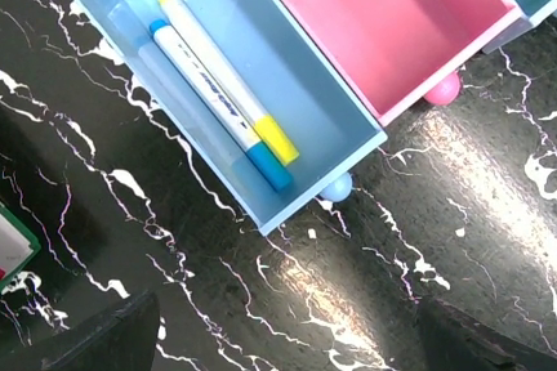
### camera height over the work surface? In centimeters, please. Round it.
31

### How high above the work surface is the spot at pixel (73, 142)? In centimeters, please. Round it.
0

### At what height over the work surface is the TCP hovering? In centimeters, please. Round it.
17

